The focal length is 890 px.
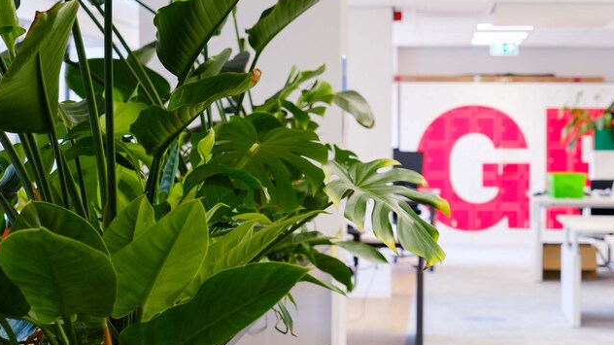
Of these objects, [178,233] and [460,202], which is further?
[460,202]

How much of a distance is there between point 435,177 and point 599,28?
326 cm

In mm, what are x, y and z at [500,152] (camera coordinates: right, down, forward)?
(2873, -302, 13121)

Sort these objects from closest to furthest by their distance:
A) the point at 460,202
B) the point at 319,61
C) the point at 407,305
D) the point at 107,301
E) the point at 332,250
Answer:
the point at 107,301, the point at 332,250, the point at 319,61, the point at 407,305, the point at 460,202

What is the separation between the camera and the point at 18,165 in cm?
121

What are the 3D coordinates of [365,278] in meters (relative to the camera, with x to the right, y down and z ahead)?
(0.57, 1.03, 8.68)

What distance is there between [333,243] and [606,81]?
12376 mm

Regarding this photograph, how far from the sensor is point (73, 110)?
1.67 m

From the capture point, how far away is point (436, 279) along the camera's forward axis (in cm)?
945

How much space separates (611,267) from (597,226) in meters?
3.19

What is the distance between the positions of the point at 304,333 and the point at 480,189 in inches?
423

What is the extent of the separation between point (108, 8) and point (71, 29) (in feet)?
0.92

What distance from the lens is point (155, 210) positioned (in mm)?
1377

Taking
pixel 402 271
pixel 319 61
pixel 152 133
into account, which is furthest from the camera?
pixel 402 271

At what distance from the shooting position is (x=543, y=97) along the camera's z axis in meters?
13.1

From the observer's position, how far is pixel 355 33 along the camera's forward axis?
923 centimetres

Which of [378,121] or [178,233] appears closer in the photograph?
[178,233]

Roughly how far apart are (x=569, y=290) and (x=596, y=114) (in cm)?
604

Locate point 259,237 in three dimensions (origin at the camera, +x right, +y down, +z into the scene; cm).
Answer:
(-6, 8, 116)

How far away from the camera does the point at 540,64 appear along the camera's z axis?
13806 millimetres

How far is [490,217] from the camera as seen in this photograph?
12978mm

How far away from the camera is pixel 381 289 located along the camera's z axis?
8.33 metres

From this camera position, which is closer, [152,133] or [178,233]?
[178,233]
